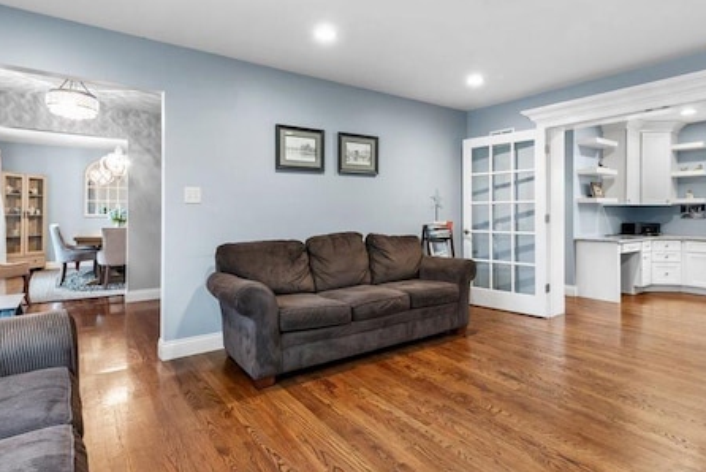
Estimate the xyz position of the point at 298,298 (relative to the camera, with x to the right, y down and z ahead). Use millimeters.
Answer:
(-395, 464, 3293)

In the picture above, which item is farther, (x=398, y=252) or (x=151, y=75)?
(x=398, y=252)

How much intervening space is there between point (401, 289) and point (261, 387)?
52.1 inches

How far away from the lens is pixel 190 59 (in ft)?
11.4

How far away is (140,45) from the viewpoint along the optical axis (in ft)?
10.7

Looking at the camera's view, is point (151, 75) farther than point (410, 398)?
Yes

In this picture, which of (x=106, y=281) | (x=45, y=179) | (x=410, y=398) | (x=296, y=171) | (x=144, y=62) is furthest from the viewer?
(x=45, y=179)

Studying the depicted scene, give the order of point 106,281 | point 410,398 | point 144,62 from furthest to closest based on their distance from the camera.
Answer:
1. point 106,281
2. point 144,62
3. point 410,398

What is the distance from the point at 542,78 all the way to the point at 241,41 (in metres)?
2.76

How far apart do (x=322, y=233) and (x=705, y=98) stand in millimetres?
3448

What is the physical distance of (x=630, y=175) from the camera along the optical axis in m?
5.58

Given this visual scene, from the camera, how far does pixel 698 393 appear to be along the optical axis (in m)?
2.48

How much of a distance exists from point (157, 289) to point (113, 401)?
10.8ft

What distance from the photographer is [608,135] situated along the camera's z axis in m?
5.72

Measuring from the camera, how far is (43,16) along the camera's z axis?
2.93m

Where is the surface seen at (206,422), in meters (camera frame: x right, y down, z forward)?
(-0.77, 0.99, 2.42)

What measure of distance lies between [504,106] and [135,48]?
3.75 meters

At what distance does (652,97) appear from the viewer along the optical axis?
3387 mm

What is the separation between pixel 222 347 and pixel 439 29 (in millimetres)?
3040

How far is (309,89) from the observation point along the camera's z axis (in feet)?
13.3

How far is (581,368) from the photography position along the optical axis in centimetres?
295

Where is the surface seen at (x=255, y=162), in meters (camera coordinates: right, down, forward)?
(-0.83, -0.65, 3.80)

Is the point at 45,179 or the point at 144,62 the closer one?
the point at 144,62
